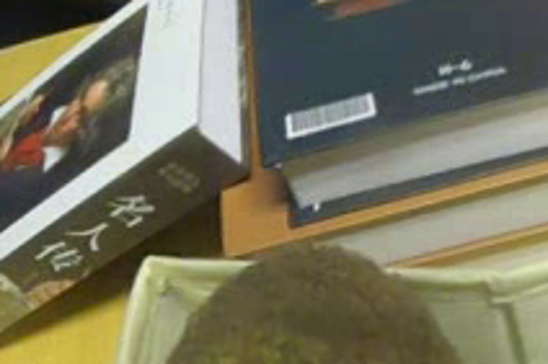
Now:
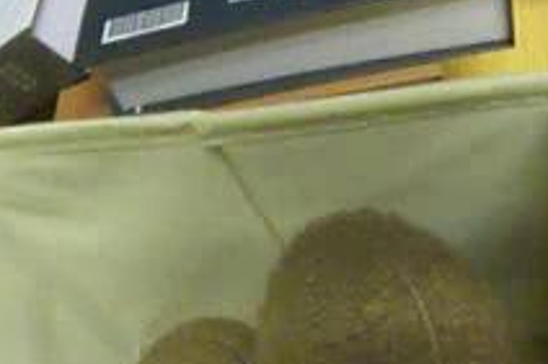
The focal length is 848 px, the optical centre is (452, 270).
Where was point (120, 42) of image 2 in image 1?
[306, 137]
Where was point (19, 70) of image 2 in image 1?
[181, 171]
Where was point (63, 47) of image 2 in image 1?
[229, 145]
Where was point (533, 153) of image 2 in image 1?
out of view
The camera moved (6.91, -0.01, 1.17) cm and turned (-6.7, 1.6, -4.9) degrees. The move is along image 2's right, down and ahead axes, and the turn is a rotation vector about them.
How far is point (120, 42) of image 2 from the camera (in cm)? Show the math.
In image 1: (306, 137)
Lens distortion: too large to triangulate
Depth ≈ 30.3 cm
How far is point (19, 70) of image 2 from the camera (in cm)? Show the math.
In image 1: (181, 171)
Lens distortion: too large to triangulate
Depth ≈ 33.5 cm
